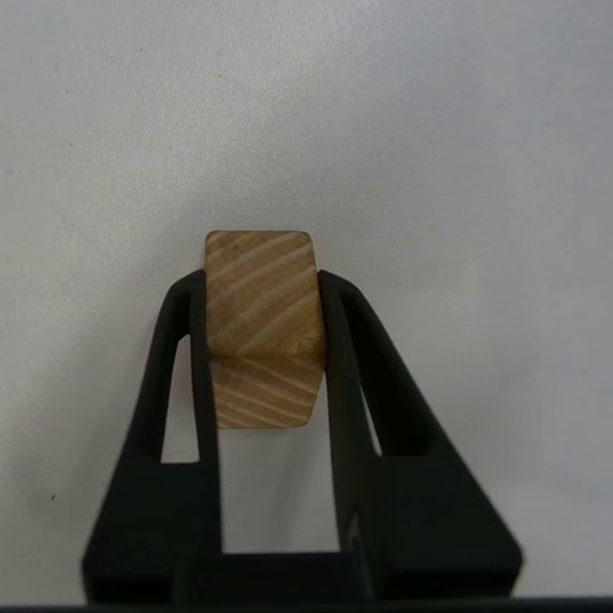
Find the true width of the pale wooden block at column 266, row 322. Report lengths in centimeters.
2.3 centimeters.
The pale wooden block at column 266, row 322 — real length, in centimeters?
4.3 centimeters.
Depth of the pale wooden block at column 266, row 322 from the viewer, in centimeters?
10.8 centimeters.
